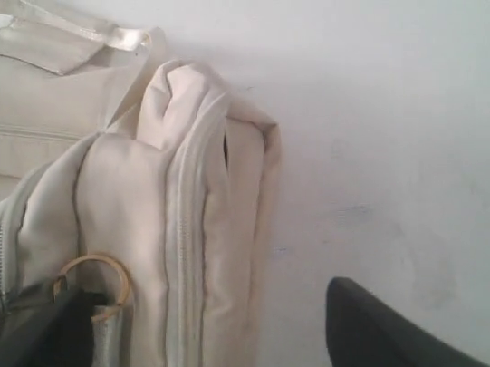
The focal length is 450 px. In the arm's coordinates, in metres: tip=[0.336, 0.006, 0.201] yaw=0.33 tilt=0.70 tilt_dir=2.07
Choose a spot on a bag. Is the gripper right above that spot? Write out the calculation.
Bag: at (168, 194)
Where the gripper would land: (223, 337)
Error right in the image: about -0.020 m
Error up in the image: about 0.056 m
Image right, in the arm's axes = (cos(yaw), sin(yaw)) = (cos(0.33), sin(0.33)) = (0.946, 0.324)
Image up, in the arm's axes = (-sin(yaw), cos(yaw)) = (-0.324, 0.946)
Move = error right * image right + error up * image up = -0.020 * (0.946, 0.324) + 0.056 * (-0.324, 0.946) = (-0.037, 0.046) m
New position = tip + move = (0.336, 0.006) + (-0.037, 0.046) = (0.299, 0.052) m
Length of the move = sqrt((-0.037)^2 + 0.046^2) = 0.059 m
Lined up (within 0.02 m)? 0.059 >= 0.02, so no
